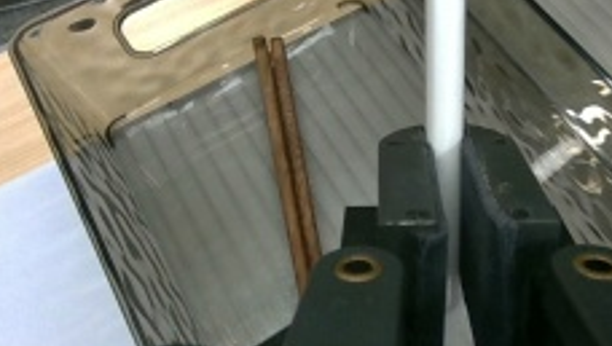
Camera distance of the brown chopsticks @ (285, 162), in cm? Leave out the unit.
27.3
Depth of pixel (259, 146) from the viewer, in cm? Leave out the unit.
28.4
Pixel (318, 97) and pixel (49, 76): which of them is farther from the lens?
pixel (318, 97)
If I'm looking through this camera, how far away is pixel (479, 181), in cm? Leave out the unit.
8.2
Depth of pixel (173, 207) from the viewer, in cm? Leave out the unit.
27.8
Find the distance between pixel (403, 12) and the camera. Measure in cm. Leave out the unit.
27.1
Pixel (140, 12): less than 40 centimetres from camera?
yep
